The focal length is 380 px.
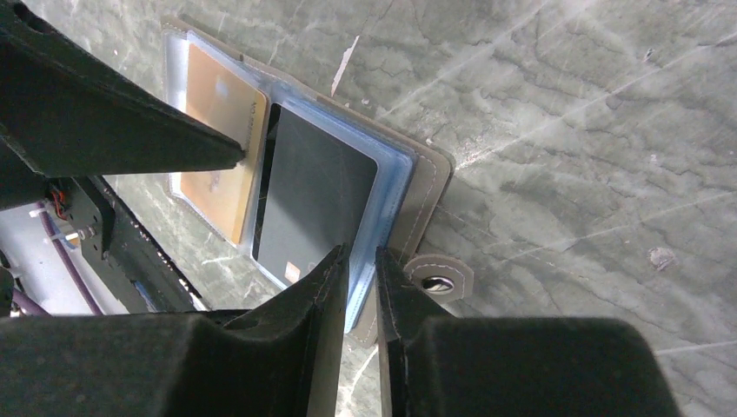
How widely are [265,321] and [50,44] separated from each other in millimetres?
109

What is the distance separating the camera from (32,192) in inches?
12.47

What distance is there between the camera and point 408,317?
79 mm

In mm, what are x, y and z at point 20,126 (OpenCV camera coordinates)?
(-115, -26, 121)

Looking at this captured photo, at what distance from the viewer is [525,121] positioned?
0.111 metres

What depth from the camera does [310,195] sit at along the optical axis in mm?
158

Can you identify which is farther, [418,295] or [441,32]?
[441,32]

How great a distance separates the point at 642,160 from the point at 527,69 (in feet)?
0.127

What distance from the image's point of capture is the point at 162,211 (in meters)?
0.260

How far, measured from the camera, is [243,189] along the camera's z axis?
7.09 inches

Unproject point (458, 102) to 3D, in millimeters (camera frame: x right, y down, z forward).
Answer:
(26, -33, 120)

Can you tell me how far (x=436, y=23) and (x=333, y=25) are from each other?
0.041m

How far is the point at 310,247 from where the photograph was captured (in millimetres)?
167

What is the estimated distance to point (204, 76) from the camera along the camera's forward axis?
178mm

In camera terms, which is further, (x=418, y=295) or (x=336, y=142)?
(x=336, y=142)

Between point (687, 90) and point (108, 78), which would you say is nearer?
point (687, 90)

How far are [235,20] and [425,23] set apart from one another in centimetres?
9.1
